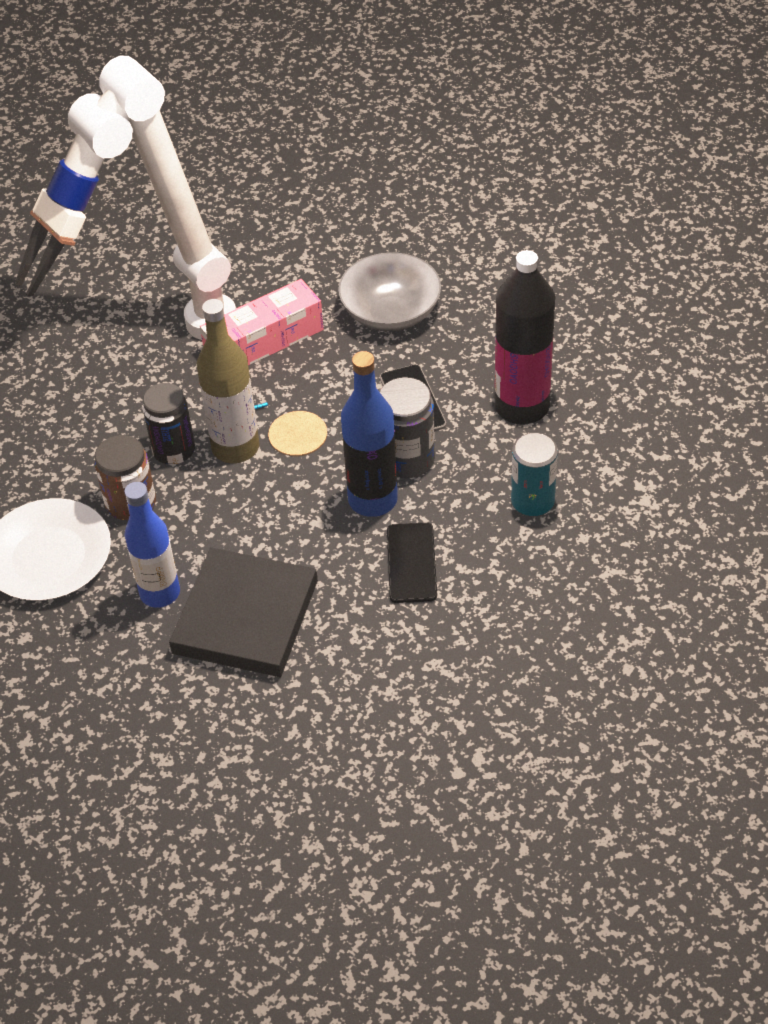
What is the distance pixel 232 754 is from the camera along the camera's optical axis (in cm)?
232.3

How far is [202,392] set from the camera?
2.561 m

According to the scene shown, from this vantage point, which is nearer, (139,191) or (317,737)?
(317,737)

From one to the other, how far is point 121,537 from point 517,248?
87.9 cm

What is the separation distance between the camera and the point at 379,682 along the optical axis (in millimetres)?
2388

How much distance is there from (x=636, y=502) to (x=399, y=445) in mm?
369

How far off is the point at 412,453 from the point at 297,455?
198 millimetres

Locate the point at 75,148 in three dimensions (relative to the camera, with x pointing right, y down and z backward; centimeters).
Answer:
(-44.2, -52.1, -244.4)

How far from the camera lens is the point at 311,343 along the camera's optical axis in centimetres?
281.7

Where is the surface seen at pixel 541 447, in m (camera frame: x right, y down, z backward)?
(0.230, -0.094, -2.490)

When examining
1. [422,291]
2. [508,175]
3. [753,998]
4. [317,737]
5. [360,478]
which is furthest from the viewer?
[508,175]

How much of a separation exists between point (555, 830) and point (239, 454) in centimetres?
79.2

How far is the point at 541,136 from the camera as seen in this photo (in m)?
3.132

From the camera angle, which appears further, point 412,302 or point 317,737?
point 412,302

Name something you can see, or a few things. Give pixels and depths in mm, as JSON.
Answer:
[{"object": "bottle", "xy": [150, 550], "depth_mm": 2383}]

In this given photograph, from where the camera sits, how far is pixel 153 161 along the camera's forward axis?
2525 mm

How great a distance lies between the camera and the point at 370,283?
2.874 m

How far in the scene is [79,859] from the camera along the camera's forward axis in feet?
7.321
